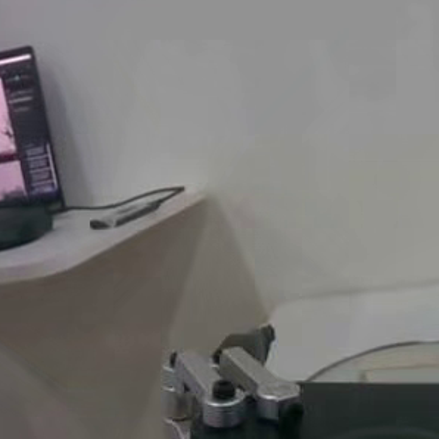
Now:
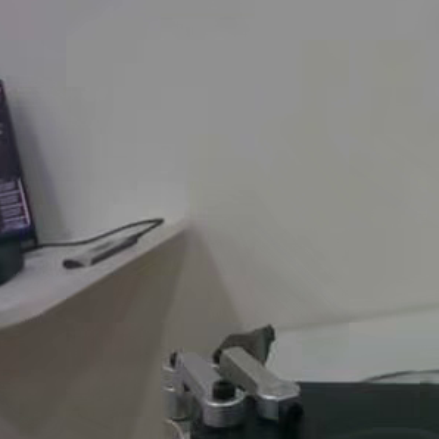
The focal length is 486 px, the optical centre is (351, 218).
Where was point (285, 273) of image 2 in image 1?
[300, 244]
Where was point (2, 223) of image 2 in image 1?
[31, 186]
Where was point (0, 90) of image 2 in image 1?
[31, 57]
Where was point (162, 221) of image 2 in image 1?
[183, 189]
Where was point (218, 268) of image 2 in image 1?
[236, 237]
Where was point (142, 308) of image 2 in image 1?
[162, 273]
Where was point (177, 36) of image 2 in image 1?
[203, 7]
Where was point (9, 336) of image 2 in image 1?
[36, 295]
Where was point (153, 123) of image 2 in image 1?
[177, 92]
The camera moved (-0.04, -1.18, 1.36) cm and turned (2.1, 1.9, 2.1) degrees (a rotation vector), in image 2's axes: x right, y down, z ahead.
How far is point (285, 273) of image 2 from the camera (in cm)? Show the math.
In image 1: (300, 244)
Lens distortion: small
Corrected for the turn = (300, 244) rotated by (-2.1, -1.9, -2.1) degrees = (285, 264)
Parallax in y = 264 - 273 = -9 px, too small to triangulate
Estimated depth ~ 74.1 cm
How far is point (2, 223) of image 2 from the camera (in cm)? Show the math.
In image 1: (31, 186)
Lens distortion: too large to triangulate
Estimated depth ~ 75.2 cm
